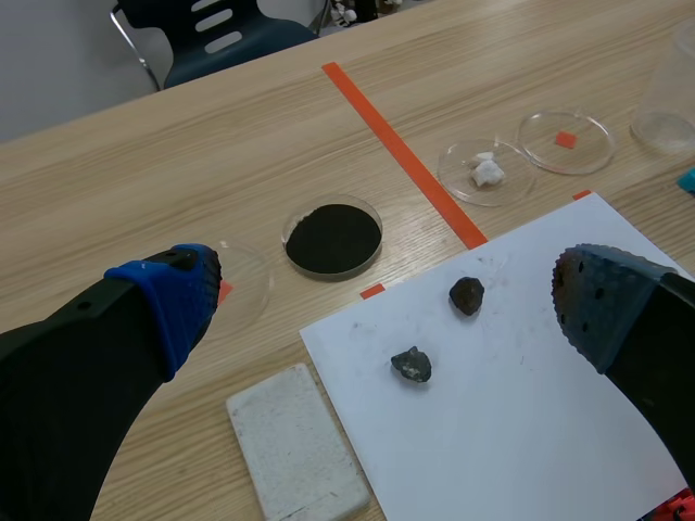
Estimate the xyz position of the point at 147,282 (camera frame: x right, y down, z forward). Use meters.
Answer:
(-0.041, 0.003, 0.084)

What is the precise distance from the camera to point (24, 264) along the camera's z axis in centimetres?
39.5

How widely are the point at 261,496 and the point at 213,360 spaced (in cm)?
10.8

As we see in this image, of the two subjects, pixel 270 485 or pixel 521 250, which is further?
pixel 521 250

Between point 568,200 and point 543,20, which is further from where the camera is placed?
point 543,20

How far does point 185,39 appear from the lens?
1169 millimetres

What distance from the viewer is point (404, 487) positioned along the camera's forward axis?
0.879 ft

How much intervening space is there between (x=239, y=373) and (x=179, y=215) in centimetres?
18.1

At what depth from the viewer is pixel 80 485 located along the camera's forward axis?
0.228 feet

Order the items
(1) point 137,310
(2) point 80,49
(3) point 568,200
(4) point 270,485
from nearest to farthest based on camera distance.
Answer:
(1) point 137,310 < (4) point 270,485 < (3) point 568,200 < (2) point 80,49

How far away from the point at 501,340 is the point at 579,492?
4.18 inches

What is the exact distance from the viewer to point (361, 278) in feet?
1.174

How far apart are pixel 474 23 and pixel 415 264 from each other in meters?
0.401

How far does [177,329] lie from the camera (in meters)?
0.095

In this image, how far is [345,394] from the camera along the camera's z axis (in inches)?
11.96

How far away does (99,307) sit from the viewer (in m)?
0.075

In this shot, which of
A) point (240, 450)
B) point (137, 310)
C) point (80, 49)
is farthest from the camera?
point (80, 49)

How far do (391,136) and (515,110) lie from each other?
140mm

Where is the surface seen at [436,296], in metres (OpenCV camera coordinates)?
(0.068, 0.023, 0.343)

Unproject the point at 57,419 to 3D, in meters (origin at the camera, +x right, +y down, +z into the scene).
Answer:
(-0.045, 0.023, 0.065)

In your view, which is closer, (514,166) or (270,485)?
(270,485)

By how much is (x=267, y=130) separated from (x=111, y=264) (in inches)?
8.42

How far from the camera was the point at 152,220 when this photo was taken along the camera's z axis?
1.352 feet
